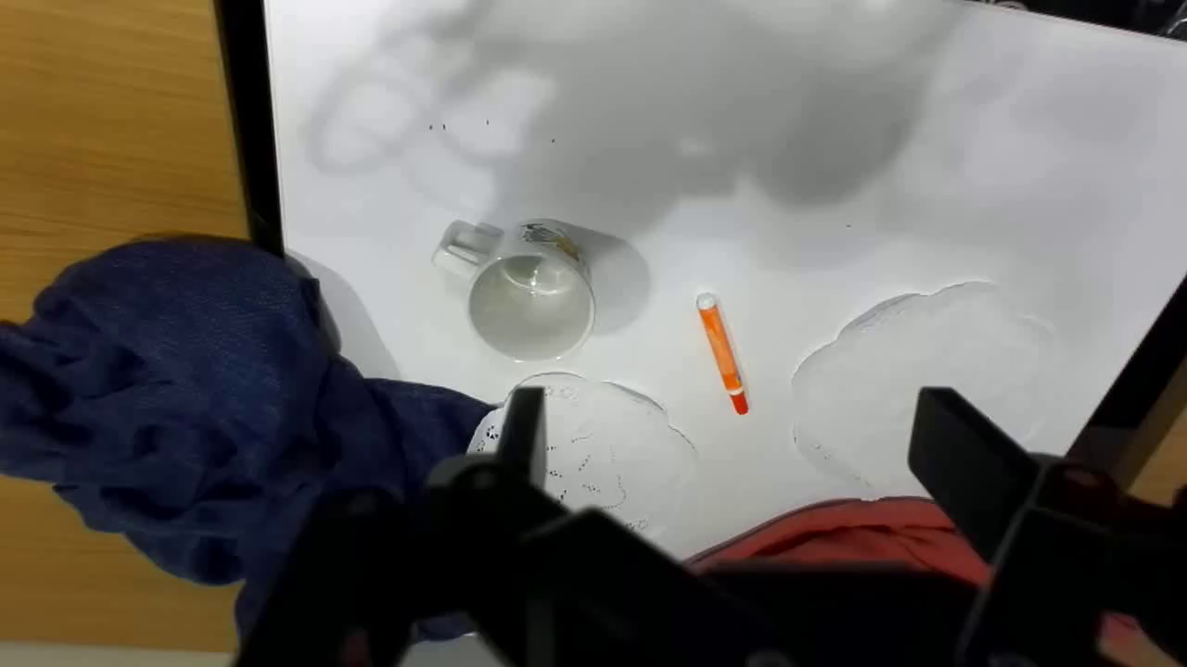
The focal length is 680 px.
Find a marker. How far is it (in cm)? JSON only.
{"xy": [707, 302], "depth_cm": 58.7}
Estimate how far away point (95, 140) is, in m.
0.510
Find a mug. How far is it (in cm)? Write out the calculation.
Location: (525, 290)
Edge pixels: (513, 228), (516, 358)
Size in the image = √((516 - 513)² + (358 - 228)²) = 130 px
Actual size ≈ 10.1 cm
Distance = focal length × actual size / size in the image = 680 × 10.1 / 130 = 52.8 cm
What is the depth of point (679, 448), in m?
0.678
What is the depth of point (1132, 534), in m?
0.111
